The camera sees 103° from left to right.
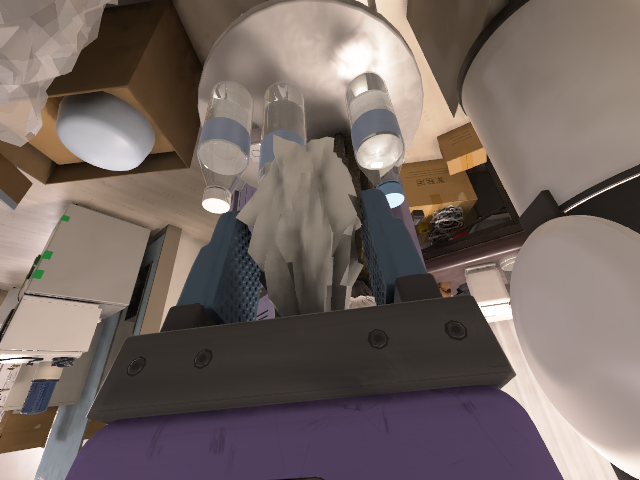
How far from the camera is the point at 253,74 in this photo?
1.246ft

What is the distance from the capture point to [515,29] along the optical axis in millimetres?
385

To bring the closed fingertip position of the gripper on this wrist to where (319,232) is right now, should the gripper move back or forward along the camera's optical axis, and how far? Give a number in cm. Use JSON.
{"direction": "back", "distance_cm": 2.6}

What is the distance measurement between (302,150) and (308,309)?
7.1 cm

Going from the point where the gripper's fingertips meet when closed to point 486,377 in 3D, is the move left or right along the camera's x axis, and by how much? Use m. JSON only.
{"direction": "right", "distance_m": 0.040}

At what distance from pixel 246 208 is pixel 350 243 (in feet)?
0.16

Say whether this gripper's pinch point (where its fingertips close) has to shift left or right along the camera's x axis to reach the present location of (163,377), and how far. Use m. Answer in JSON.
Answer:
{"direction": "left", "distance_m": 0.031}

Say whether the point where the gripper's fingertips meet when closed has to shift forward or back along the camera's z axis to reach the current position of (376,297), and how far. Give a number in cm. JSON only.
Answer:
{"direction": "back", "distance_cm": 2.6}

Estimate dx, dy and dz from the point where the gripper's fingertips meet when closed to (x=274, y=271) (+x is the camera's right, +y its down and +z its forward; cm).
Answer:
(-1.2, 1.8, -2.4)

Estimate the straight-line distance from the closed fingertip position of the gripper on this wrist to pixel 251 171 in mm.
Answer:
469

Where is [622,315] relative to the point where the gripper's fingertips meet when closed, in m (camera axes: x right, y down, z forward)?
(0.247, 0.065, 0.072)

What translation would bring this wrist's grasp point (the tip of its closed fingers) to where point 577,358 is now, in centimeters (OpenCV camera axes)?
(24.9, 11.7, 10.9)

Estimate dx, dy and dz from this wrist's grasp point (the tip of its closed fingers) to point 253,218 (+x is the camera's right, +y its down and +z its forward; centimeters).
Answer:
(-2.3, -0.5, -1.5)

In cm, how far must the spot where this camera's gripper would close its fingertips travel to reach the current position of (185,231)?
200.0

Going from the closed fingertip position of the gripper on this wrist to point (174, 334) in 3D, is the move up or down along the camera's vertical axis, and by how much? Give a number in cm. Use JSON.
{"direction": "down", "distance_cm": 3.1}

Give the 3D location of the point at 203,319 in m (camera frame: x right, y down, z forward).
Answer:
(-0.038, 0.026, 0.082)

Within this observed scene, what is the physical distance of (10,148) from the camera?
703 millimetres

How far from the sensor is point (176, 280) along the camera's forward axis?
175.1 cm

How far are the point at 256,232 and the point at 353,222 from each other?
42mm

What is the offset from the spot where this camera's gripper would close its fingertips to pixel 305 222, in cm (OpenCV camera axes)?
(0.1, -0.2, -2.6)
